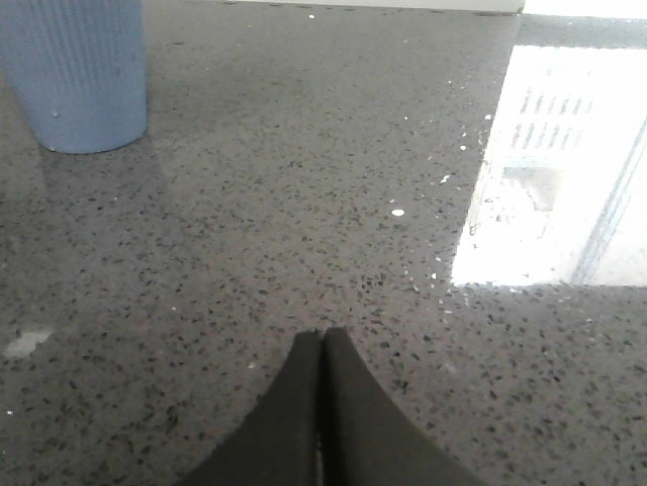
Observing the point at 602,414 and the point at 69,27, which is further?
the point at 69,27

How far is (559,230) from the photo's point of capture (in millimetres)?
225

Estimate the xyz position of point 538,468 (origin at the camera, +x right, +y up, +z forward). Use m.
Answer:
(0.057, -0.063, 0.134)

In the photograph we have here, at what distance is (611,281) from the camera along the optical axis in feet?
0.648

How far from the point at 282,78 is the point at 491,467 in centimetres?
29.8

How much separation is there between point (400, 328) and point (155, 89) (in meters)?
0.247

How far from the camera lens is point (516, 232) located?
0.222 metres

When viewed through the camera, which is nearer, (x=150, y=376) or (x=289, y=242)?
(x=150, y=376)

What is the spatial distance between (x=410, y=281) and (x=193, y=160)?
133 millimetres

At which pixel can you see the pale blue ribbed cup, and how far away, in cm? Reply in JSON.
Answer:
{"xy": [81, 71], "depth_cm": 23.0}

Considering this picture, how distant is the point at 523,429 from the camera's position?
0.470 ft

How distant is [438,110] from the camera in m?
0.329

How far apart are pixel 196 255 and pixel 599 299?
15.6 centimetres

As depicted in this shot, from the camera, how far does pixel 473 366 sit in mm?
160

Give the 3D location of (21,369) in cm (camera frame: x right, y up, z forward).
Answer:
(-9.2, -4.1, 15.0)

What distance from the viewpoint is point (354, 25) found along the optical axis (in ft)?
1.590

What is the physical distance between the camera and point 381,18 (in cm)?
51.1

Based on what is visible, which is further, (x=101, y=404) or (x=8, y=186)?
(x=8, y=186)
